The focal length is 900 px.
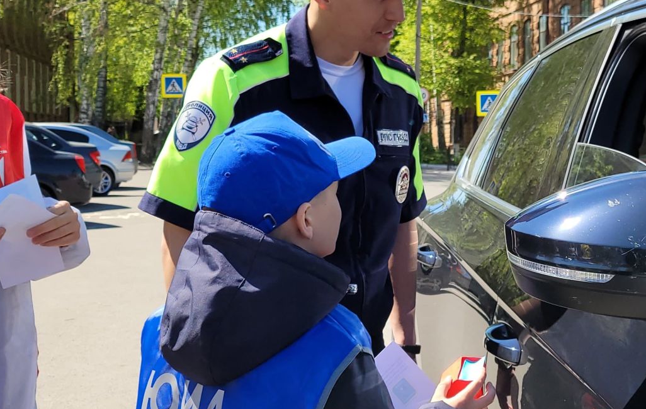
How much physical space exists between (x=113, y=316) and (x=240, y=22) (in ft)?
76.9

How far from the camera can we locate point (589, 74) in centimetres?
225

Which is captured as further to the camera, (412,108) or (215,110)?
(412,108)

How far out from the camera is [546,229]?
1196 mm

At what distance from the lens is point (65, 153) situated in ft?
49.2

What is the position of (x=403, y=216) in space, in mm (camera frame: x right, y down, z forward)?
(247, 38, 2755)

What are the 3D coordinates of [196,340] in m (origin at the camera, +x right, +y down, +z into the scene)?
(-0.19, 0.21, 1.40)

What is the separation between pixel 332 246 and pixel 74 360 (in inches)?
196

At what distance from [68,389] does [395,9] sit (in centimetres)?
386

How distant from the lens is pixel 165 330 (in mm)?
1495

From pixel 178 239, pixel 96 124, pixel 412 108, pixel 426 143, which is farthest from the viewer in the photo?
pixel 426 143

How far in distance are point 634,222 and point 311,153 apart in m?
0.55

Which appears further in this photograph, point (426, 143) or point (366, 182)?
point (426, 143)

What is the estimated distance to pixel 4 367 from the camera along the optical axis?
2.12 metres

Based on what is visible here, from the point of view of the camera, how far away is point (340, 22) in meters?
2.39

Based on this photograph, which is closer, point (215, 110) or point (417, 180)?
point (215, 110)

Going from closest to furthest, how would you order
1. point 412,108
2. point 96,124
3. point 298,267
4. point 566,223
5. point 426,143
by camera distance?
point 566,223 → point 298,267 → point 412,108 → point 96,124 → point 426,143

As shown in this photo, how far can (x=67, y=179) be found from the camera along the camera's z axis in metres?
14.8

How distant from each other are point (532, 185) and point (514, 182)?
0.20 m

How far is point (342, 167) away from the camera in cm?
162

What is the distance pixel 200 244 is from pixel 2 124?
102 cm

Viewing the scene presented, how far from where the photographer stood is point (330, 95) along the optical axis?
240 cm

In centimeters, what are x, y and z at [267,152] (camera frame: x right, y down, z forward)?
(-9, -8, 144)
